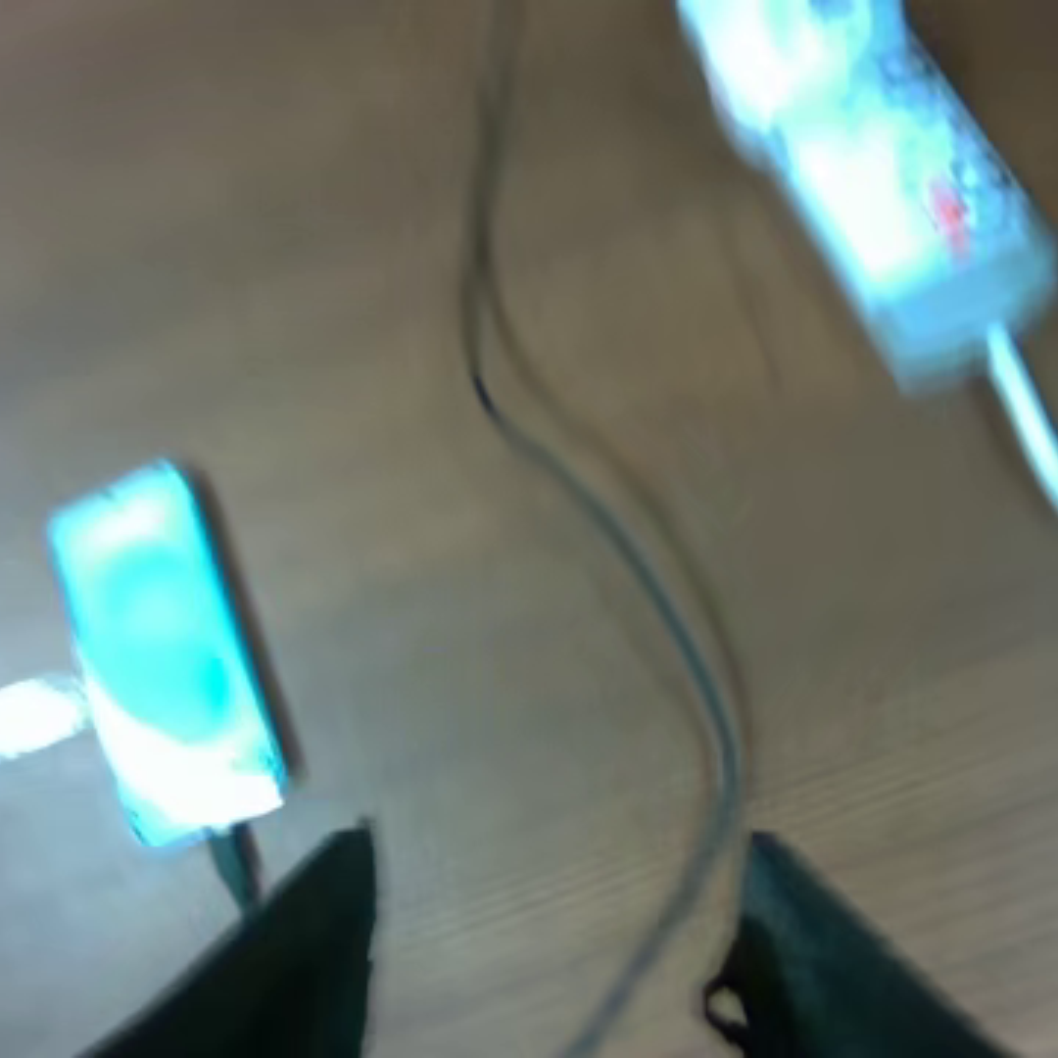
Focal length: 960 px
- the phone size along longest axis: 15.4 cm
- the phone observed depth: 39.5 cm
